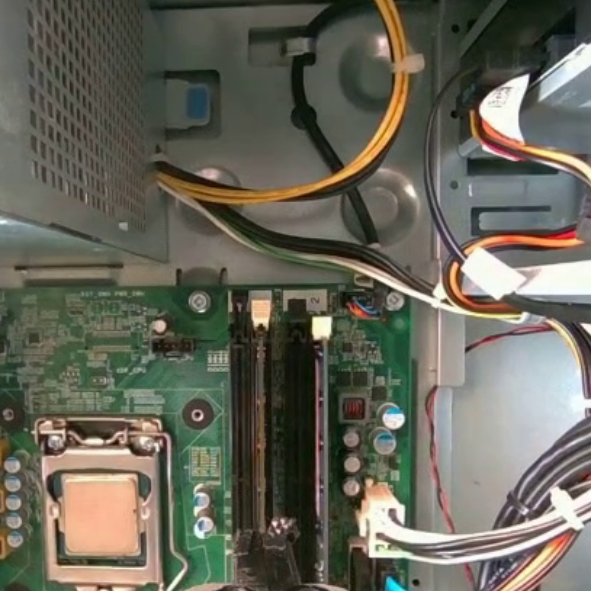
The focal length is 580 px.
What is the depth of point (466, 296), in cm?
19.3
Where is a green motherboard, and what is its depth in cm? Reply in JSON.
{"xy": [127, 369], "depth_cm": 22.3}
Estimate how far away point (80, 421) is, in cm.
22.5
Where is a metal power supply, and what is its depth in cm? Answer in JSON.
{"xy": [54, 106], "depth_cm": 10.7}
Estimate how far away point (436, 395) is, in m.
0.226
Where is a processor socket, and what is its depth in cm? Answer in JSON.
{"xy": [102, 510], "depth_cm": 22.0}
